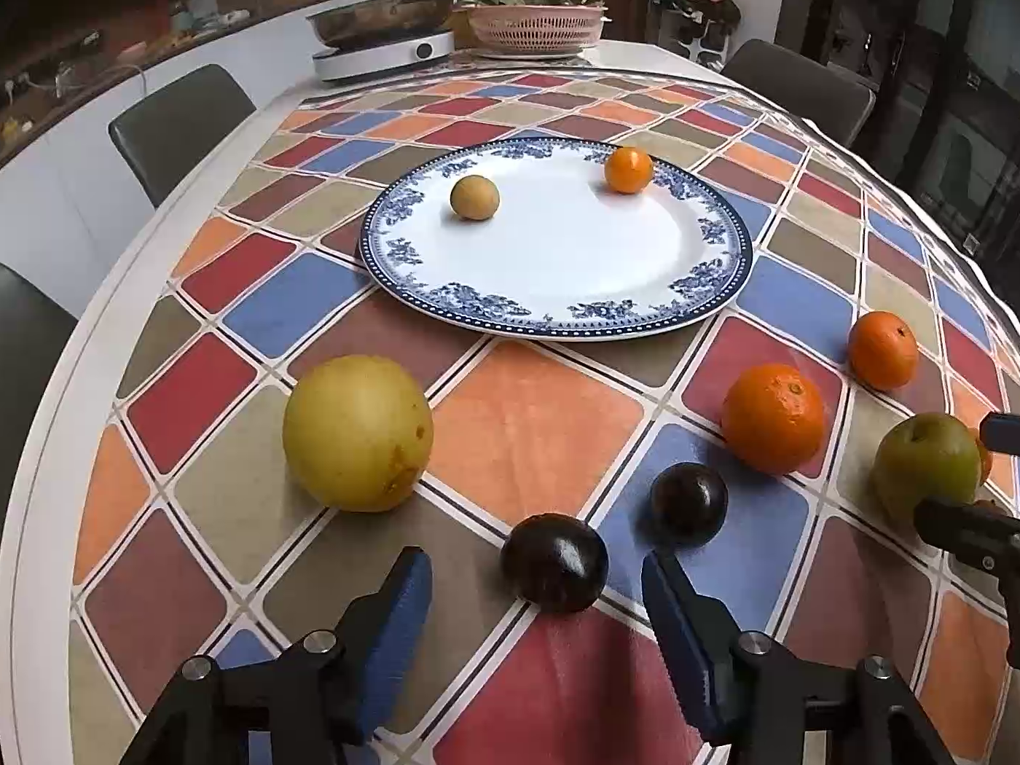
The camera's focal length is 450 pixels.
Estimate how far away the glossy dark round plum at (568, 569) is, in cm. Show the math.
Actual size ~ 3.0 cm
Opposite edges: (511, 532), (601, 591)
Size in the image = sqrt((601 - 511)**2 + (591 - 532)**2) = 108 px
Distance = focal length * actual size / size in the image = 450 * 3.0 / 108 = 12.5 cm
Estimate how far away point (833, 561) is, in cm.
13.5
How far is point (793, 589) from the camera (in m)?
0.130
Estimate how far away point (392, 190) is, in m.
0.236
